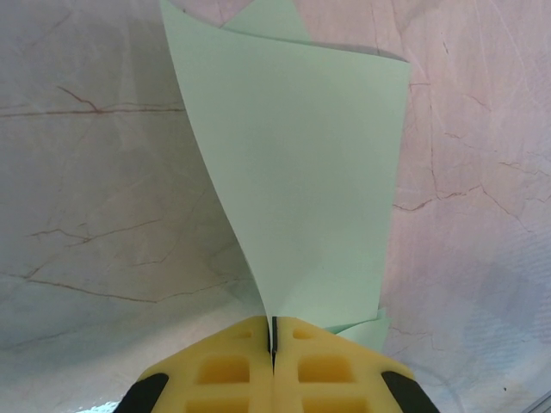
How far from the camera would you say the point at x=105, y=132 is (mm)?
roughly 72 millimeters
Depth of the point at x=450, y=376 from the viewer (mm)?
roughly 227 millimeters
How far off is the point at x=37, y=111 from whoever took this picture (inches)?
roughly 2.6 inches
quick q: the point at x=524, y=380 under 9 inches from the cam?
no
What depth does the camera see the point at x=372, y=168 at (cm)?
roughly 12.1 centimeters
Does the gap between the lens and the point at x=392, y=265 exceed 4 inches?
yes
